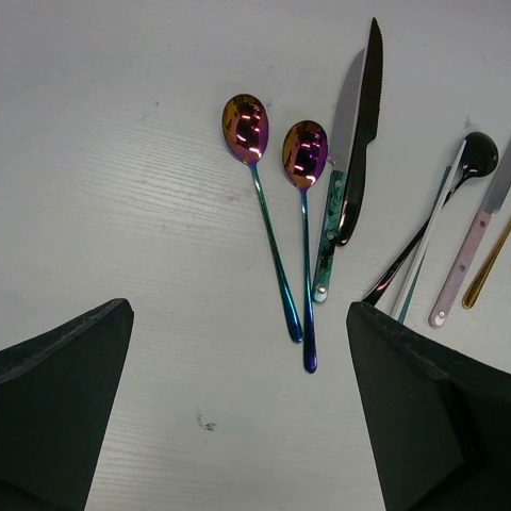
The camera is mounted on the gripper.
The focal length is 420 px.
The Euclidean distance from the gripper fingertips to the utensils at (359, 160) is 0.256 m.
